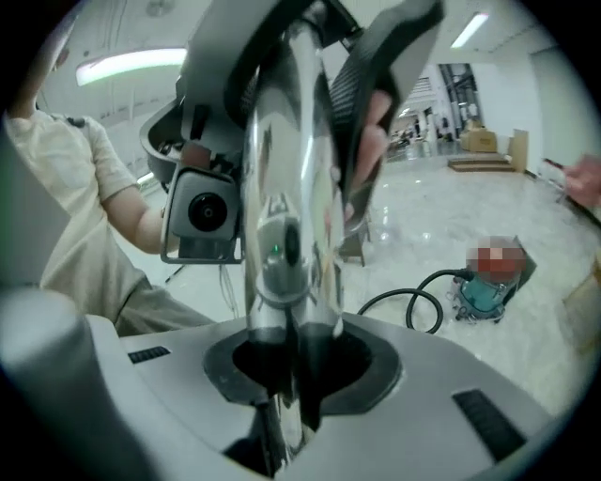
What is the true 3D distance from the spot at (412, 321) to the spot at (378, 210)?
1703 mm

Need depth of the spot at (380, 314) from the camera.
853 mm

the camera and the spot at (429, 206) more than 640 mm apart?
yes

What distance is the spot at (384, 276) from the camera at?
1085 mm

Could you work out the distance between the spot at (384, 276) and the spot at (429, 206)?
1437 mm

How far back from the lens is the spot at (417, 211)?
1594 mm

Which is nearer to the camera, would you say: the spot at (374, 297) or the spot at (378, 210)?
the spot at (374, 297)

